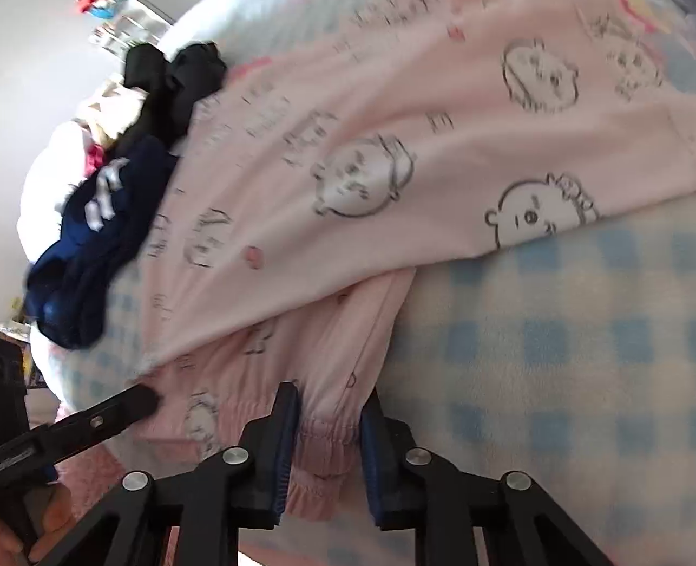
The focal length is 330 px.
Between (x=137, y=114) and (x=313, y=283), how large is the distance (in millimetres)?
409

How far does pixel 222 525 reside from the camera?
0.05 m

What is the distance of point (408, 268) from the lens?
0.12 m

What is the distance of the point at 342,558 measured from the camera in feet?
0.31

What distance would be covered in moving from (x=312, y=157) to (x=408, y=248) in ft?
0.26

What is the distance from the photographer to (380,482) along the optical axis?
0.07 metres

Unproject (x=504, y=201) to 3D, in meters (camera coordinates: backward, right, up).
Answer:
(-0.105, 0.055, 0.029)

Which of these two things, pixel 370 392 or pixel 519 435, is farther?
pixel 370 392

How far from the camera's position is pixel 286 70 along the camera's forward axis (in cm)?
24.7

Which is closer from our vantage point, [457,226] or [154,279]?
[457,226]

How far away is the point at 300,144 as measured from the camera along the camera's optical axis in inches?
6.92

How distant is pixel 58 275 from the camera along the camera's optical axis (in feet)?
0.85

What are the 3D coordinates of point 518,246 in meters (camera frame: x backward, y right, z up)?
(-0.099, 0.056, 0.013)

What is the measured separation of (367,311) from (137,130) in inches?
15.83

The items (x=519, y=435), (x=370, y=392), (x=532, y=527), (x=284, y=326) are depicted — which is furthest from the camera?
(x=284, y=326)

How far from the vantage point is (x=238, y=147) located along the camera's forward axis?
222 millimetres

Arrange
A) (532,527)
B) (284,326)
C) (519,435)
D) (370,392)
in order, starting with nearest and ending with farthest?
(532,527) → (519,435) → (370,392) → (284,326)

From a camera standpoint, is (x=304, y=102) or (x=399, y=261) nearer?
(x=399, y=261)

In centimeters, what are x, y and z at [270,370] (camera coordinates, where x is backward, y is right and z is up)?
(-13.1, -3.2, -3.6)

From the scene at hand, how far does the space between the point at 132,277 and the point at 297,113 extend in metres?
0.20

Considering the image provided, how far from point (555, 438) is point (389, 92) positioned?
162 millimetres

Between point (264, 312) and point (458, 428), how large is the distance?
0.295ft

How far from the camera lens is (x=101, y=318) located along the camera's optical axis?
0.25m
